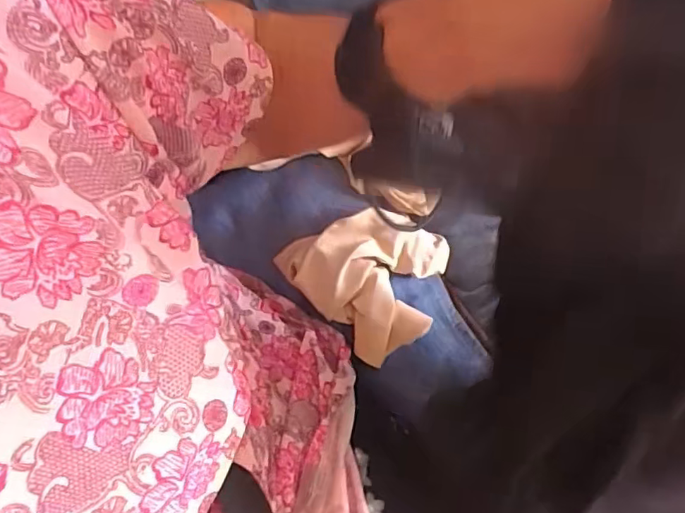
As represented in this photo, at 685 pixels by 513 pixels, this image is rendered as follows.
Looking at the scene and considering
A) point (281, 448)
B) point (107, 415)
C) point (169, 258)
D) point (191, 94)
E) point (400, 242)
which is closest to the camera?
point (107, 415)

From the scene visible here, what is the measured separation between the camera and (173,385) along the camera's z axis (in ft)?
0.805

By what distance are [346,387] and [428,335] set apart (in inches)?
3.79

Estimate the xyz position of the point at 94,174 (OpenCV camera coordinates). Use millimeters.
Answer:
(-89, -30, 208)

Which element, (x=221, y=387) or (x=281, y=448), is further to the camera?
(x=281, y=448)

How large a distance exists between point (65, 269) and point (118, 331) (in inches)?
1.34

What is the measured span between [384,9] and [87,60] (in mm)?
139

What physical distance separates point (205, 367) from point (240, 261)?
0.219 meters

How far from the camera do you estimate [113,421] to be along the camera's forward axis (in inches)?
8.77

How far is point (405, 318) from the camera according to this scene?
0.433 meters

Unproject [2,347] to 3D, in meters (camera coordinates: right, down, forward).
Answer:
(-0.108, 0.029, 0.187)

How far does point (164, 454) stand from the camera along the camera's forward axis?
236 mm

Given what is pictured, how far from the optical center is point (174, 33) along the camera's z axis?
24.3cm

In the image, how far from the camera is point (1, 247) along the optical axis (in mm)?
185

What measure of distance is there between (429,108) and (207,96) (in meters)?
0.114

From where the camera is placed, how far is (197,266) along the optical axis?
27.0cm

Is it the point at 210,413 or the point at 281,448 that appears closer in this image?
the point at 210,413

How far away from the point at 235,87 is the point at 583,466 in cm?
25.2

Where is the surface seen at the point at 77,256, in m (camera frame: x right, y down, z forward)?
(-0.095, 0.000, 0.207)

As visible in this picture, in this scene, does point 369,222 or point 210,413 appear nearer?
point 210,413

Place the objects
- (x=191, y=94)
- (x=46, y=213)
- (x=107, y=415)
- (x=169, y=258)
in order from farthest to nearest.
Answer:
(x=191, y=94)
(x=169, y=258)
(x=107, y=415)
(x=46, y=213)

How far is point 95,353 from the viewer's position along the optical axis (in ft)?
0.704

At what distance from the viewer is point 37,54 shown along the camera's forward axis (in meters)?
0.186
